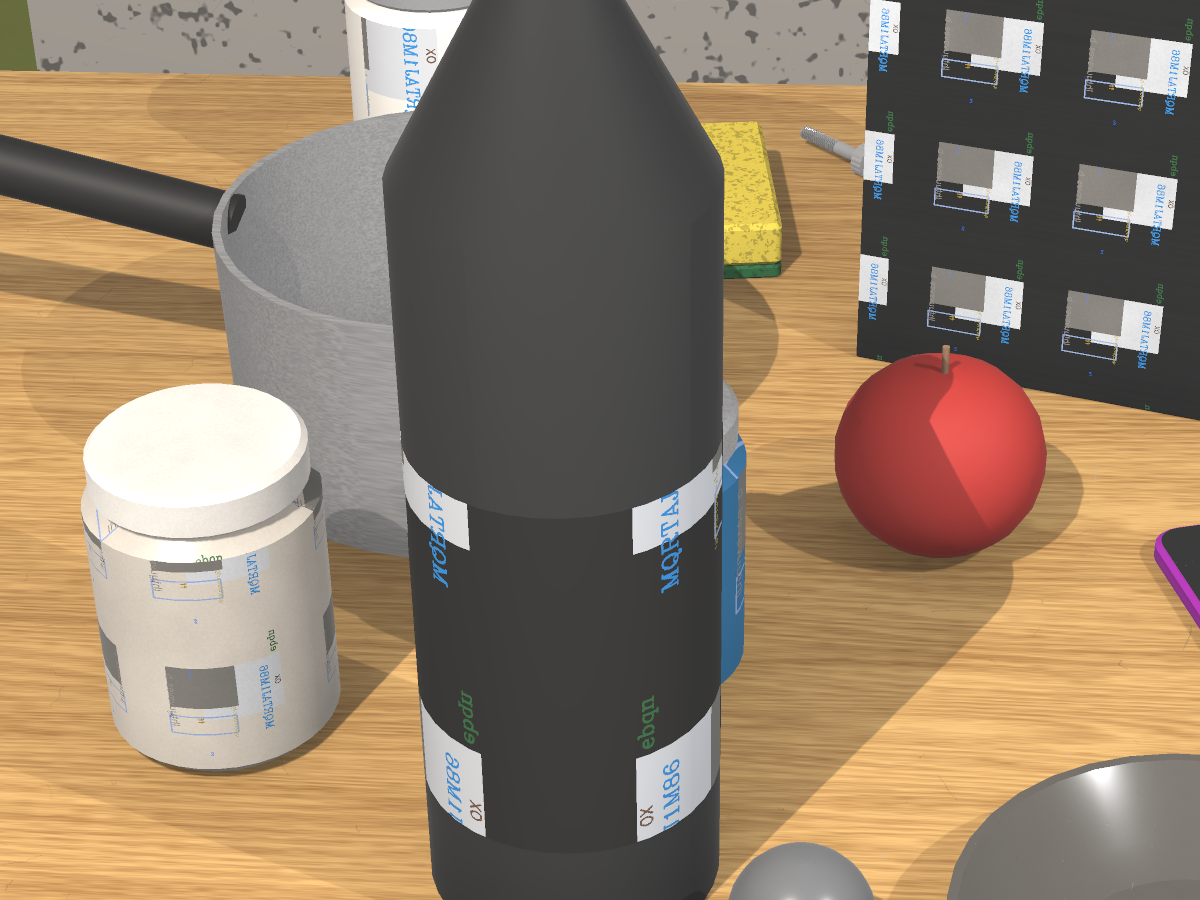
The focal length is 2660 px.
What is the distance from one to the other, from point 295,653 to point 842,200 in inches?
16.73

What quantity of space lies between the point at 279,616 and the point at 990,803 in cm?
22.8

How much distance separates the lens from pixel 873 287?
1030 mm

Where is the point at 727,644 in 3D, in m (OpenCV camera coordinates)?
(0.041, 0.063, 0.863)

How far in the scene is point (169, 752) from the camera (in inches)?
32.96

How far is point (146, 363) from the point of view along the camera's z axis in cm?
105.7

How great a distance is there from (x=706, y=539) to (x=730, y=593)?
13.6 cm

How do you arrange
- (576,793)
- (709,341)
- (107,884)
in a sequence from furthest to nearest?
(107,884)
(576,793)
(709,341)

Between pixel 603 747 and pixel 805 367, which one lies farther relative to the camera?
pixel 805 367

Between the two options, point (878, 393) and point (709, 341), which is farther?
point (878, 393)

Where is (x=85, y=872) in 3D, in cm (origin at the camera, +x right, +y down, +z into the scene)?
(-15.6, 12.8, 80.7)

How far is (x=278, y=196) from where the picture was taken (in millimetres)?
1005

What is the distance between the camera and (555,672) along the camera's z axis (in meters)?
0.716

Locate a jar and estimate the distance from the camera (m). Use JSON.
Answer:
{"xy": [211, 576], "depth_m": 0.797}

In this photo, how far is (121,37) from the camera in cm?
149.6

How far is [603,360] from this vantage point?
2.178 ft

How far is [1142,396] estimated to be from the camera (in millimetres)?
1010

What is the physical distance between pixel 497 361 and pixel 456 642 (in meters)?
0.097
